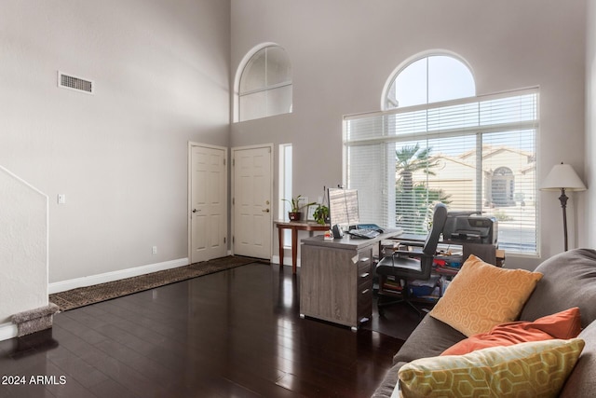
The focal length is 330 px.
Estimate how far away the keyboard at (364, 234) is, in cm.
335.9
